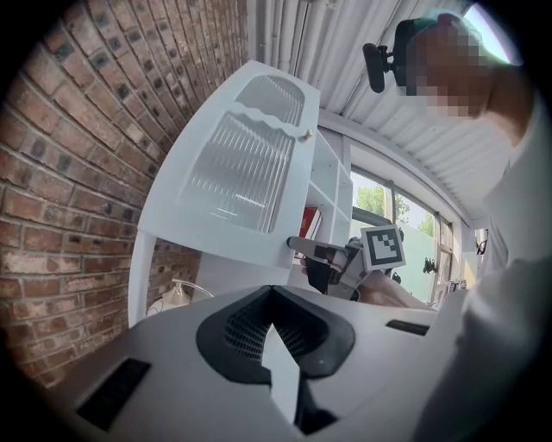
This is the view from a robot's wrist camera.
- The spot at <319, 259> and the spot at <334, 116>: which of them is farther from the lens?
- the spot at <334, 116>
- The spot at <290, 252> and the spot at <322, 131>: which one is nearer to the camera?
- the spot at <290, 252>
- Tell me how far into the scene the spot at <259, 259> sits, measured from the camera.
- 22.7 centimetres
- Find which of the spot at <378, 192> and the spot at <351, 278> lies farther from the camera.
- the spot at <378, 192>
